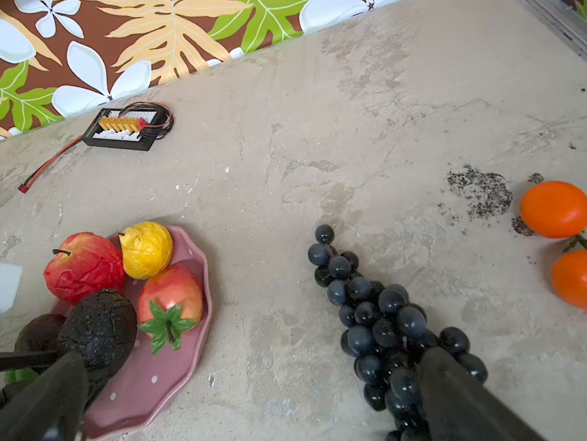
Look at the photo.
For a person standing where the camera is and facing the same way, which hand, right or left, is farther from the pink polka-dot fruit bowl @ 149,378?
right
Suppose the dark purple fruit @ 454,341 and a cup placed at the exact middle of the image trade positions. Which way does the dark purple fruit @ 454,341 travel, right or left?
left
